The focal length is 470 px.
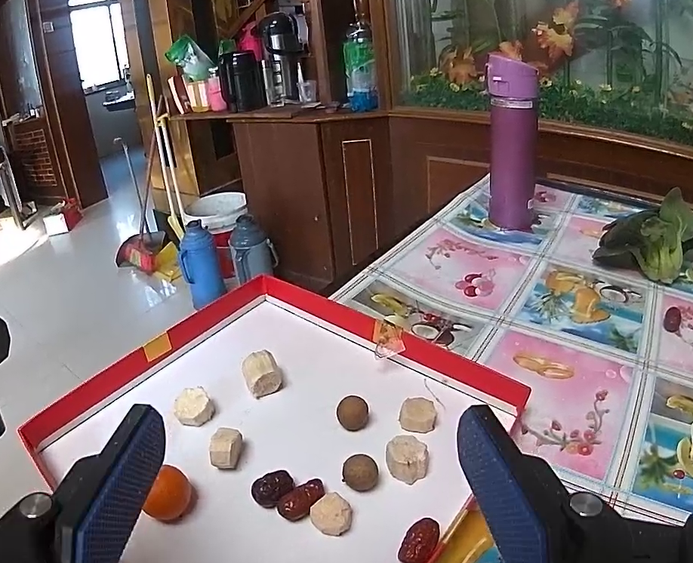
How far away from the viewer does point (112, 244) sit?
8.293 feet

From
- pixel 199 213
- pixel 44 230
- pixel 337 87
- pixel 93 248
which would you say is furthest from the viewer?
pixel 44 230

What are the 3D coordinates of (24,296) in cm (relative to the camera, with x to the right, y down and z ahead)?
(-171.2, 7.6, 205.5)

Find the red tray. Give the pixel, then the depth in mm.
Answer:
(467,370), 328 mm

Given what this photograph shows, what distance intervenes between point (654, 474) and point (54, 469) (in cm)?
41.7

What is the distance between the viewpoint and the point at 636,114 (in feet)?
3.663

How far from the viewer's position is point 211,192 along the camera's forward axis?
2.149m

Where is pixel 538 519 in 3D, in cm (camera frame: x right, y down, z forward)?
(3.7, 4.4, 7.4)

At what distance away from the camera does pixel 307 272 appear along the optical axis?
6.053 feet

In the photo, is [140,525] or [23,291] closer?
[140,525]

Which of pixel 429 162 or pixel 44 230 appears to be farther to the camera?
pixel 44 230

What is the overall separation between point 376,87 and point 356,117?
0.129m

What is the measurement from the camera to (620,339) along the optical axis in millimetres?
373

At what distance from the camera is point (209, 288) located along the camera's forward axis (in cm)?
178.1

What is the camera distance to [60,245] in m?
2.620

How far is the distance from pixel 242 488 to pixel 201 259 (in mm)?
1547

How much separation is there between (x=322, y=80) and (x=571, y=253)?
1298mm

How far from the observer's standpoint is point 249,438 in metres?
0.296
